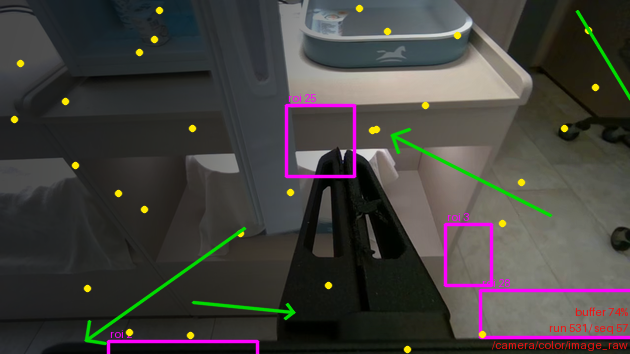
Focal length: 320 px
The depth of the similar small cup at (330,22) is 63.8 cm.
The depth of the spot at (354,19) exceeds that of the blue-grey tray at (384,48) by 20.7 cm.
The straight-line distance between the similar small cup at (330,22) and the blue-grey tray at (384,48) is 12.8 cm.
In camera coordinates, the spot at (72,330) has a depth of 115.7 cm.
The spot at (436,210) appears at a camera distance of 93.1 cm.
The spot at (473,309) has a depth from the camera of 116.8 cm.
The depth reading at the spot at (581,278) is 123.4 cm.
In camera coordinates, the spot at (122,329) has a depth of 115.0 cm.
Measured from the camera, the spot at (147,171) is 86.9 cm away.
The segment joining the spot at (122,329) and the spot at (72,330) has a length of 18.7 cm.
